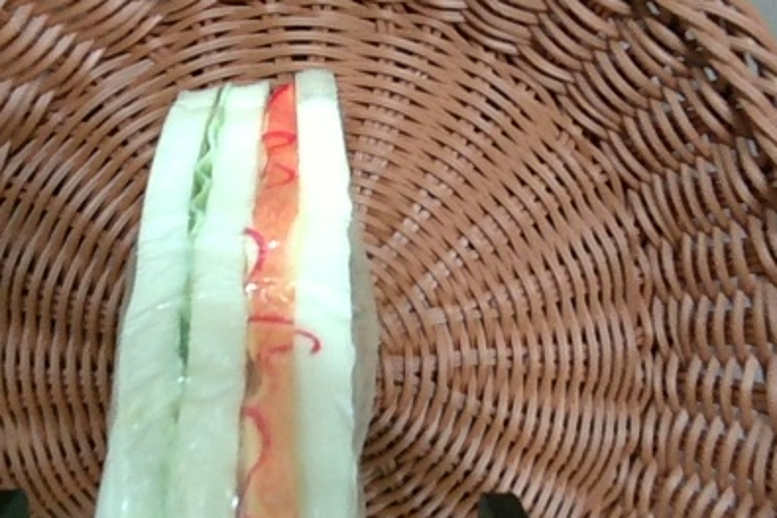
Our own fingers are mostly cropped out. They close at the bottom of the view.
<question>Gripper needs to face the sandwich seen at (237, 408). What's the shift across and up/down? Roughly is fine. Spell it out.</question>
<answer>left three millimetres; up twenty-six millimetres</answer>
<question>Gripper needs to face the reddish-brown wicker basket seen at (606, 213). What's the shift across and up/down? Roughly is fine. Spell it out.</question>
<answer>right one hundred three millimetres; up fifty-four millimetres</answer>
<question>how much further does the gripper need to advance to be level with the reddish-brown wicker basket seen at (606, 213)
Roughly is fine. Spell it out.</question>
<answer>eighty-three millimetres</answer>
